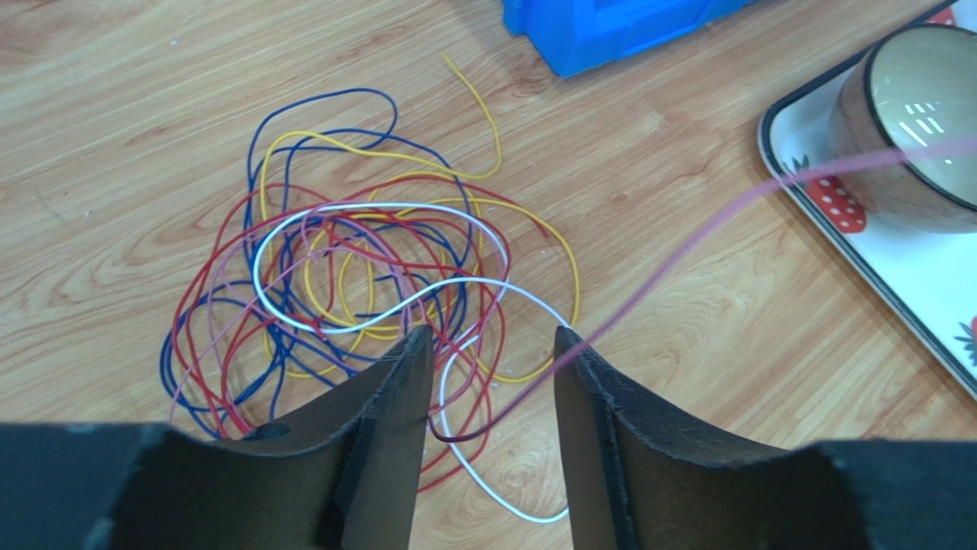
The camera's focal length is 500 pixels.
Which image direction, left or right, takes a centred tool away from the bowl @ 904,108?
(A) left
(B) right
(A)
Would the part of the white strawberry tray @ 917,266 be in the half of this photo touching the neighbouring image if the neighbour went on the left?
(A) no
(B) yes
(A)
